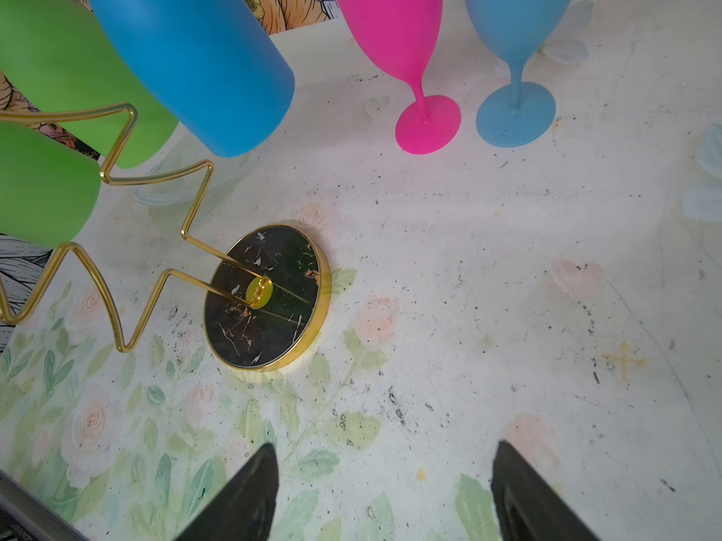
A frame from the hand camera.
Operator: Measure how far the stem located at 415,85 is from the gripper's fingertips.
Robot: 30.4 cm
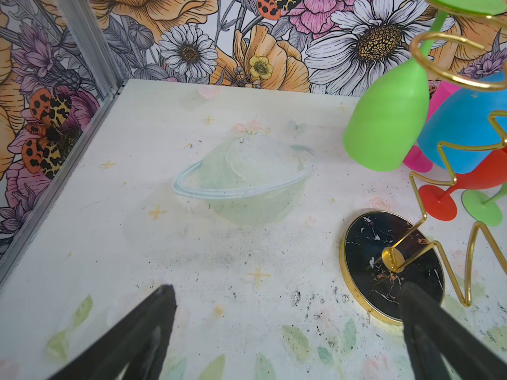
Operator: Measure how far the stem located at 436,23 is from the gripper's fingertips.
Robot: 23.7 cm
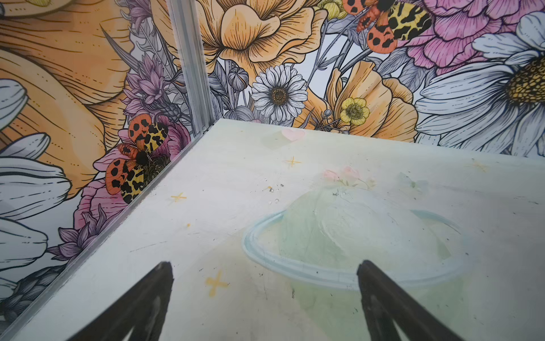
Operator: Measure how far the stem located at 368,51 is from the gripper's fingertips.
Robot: 40.1 cm
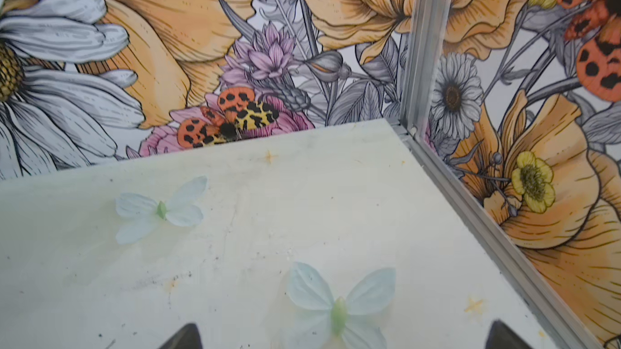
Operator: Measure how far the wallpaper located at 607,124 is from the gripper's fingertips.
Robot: 29.3 cm
